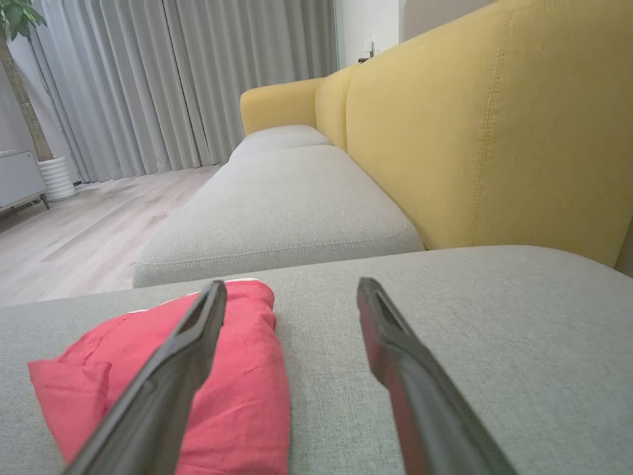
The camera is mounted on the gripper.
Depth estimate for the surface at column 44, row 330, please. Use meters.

0.324 m

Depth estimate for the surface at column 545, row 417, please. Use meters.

0.203 m

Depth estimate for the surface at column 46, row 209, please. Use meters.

2.538 m

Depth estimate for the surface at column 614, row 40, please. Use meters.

0.467 m

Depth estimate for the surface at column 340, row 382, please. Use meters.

0.233 m

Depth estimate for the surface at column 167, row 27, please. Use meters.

3.061 m

